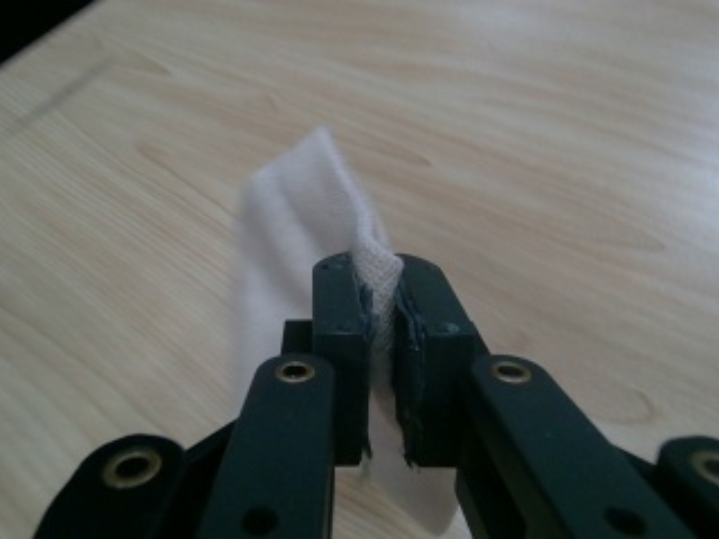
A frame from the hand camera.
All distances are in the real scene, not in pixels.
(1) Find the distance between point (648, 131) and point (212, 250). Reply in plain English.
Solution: The actual distance between point (648, 131) and point (212, 250) is close to 196mm.
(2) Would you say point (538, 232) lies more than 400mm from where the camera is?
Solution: No
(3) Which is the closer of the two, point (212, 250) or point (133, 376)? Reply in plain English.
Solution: From the camera's viewpoint, the closer of point (212, 250) and point (133, 376) is point (133, 376).
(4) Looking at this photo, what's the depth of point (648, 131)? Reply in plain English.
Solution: Looking through the camera, point (648, 131) is about 216mm away.
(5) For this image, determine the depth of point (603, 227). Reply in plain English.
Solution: Judging by eye, point (603, 227) is 192mm from the camera.
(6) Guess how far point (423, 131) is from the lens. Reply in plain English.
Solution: The estimated depth of point (423, 131) from the camera is 234mm.
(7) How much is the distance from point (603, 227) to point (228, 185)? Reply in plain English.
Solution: The straight-line distance between point (603, 227) and point (228, 185) is 163mm.
